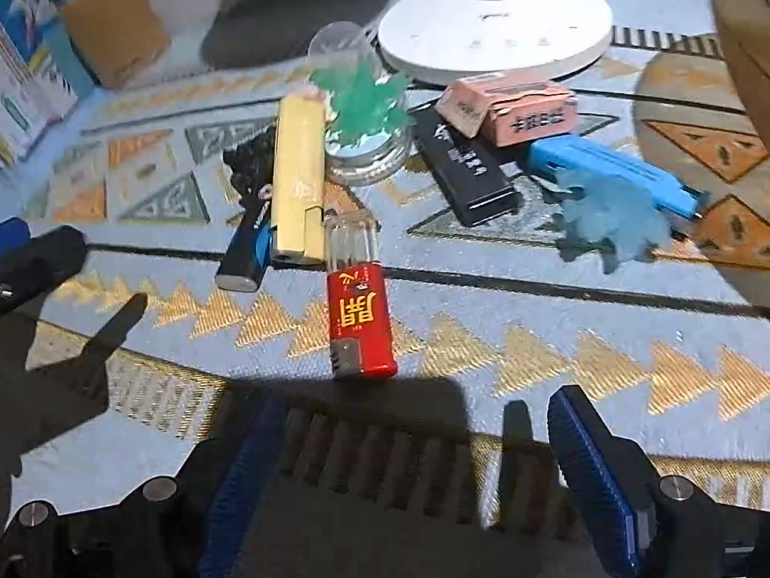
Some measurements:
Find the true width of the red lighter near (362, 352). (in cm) 2.2 centimeters
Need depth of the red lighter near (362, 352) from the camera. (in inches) 6.4 inches
